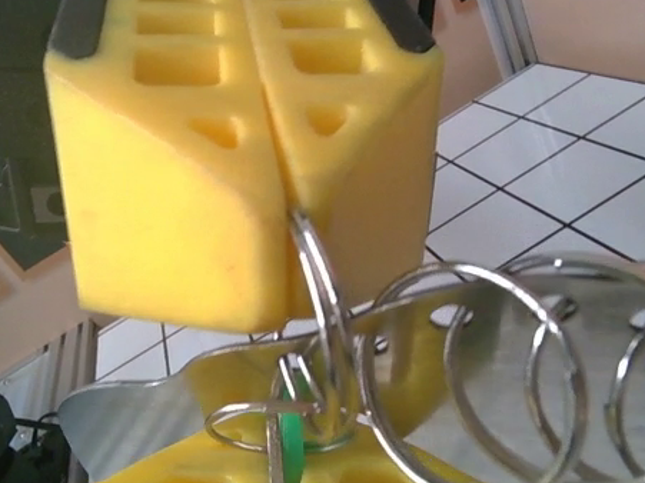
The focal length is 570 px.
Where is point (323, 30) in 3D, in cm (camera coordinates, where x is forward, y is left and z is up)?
(7.7, 0.0, 2.9)

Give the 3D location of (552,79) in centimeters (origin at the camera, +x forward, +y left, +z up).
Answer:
(73.2, -28.8, 20.4)

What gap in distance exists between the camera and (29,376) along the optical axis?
2.407 feet

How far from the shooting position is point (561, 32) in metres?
0.738

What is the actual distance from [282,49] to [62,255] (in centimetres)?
75.8

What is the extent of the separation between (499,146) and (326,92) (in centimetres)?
64.0

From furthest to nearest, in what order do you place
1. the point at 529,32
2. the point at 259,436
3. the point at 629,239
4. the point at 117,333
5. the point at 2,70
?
the point at 529,32, the point at 117,333, the point at 629,239, the point at 2,70, the point at 259,436

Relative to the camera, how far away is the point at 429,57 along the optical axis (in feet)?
0.245

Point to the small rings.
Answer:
(259, 423)

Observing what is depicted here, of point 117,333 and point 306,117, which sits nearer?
point 306,117

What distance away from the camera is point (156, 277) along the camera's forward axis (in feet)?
0.208

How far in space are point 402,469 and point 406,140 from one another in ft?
0.129

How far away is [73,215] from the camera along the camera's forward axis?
0.068 m

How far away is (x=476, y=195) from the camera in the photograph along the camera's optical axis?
61.0 centimetres

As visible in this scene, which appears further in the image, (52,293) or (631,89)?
(52,293)

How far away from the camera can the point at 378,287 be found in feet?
0.221

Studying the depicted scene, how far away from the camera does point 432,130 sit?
73 millimetres

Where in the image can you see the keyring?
[311, 262]
